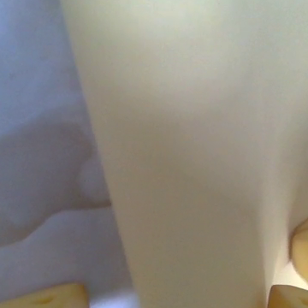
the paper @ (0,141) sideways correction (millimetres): left: 41
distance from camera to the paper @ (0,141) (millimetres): 77
